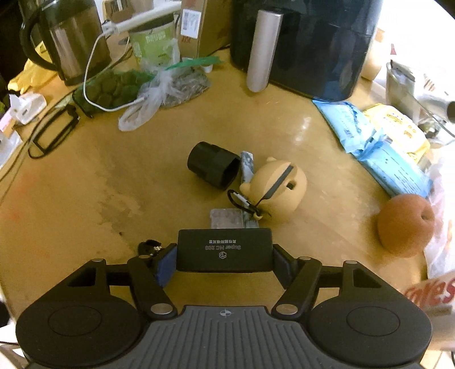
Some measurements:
### Measure longest side of the black cylinder.
5.8 cm

### What is the direct line distance between the black rectangular box located at (225,244) and the tan bear-shaped case located at (280,190)?
8.7 cm

### Is the black cylinder more than 10 cm wide, edge to edge?
no

### Based on this photo, what's the distance between the brown round fruit located at (405,227) and the grey flat packet located at (227,217)?
19.8 cm

### How far is the black rectangular box from where the picture was taken?
13.3 cm

